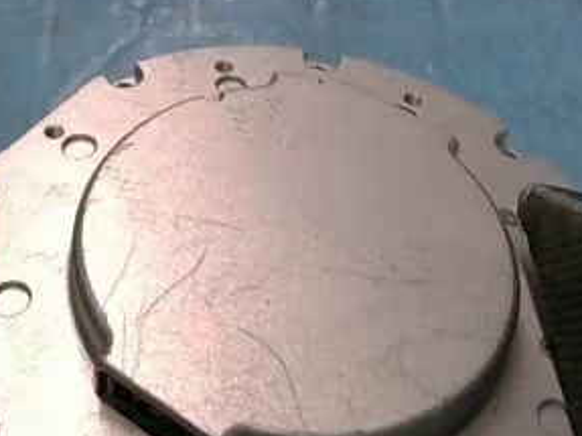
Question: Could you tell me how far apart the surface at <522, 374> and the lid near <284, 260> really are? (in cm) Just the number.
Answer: 2.8

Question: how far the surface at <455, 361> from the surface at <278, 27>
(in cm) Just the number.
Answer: 14.4

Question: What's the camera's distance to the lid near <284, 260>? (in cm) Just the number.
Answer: 9.4

